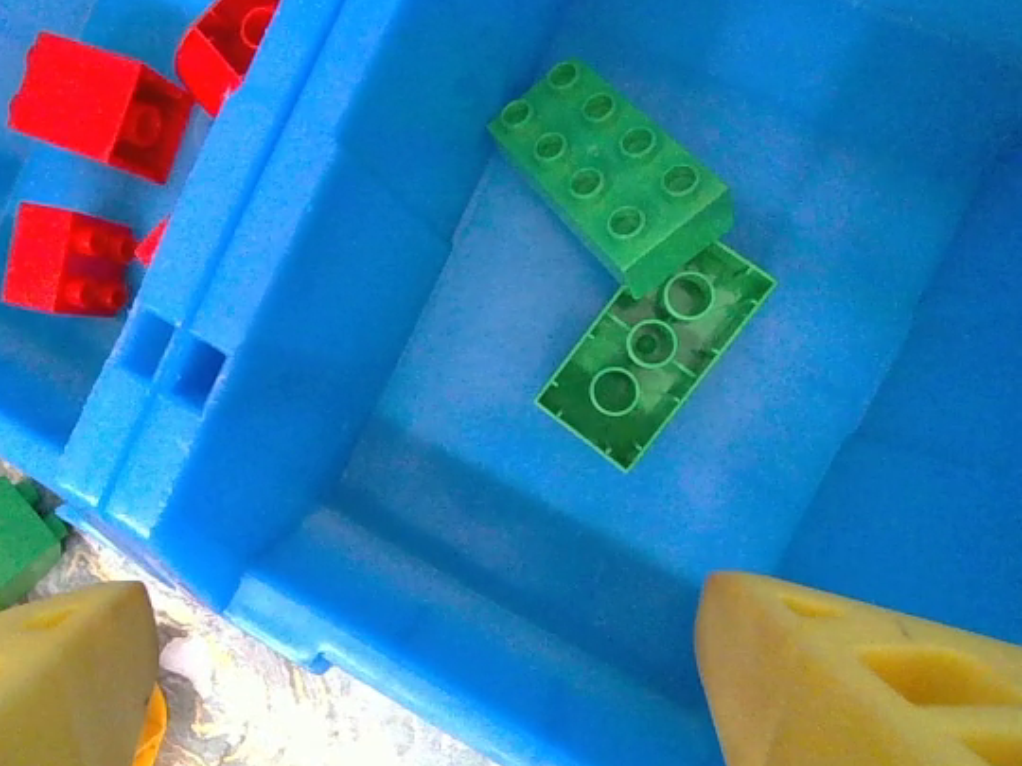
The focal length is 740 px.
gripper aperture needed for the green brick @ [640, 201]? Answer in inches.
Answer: 1.3 inches.
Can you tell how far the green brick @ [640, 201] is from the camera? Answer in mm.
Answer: 183 millimeters.
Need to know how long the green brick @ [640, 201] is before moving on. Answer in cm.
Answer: 6.4 centimeters.
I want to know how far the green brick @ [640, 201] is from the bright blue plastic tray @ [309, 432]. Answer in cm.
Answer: 10.0 centimeters.
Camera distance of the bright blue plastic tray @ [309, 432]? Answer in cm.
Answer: 18.5 centimeters.
